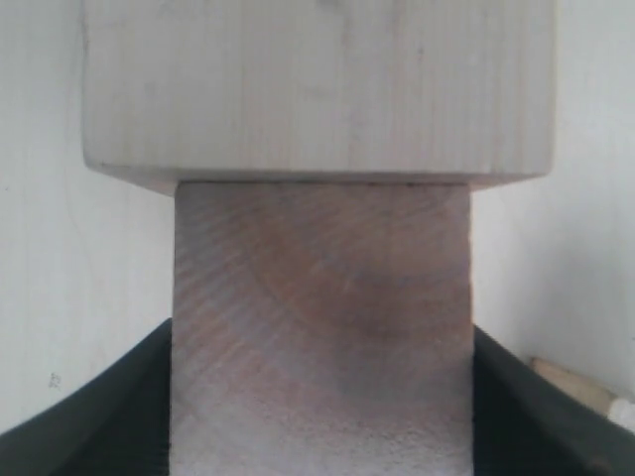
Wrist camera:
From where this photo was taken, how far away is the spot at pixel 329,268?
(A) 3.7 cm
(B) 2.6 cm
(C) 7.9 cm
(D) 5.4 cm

C

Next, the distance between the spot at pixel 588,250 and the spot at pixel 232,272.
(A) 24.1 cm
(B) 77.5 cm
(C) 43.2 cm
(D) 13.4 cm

D

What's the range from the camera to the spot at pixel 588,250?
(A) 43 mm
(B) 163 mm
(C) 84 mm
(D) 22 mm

B

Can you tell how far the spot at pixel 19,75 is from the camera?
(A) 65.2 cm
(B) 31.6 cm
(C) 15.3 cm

C

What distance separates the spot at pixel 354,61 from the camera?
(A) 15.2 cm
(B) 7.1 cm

B

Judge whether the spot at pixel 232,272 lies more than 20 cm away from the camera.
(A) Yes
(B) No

B

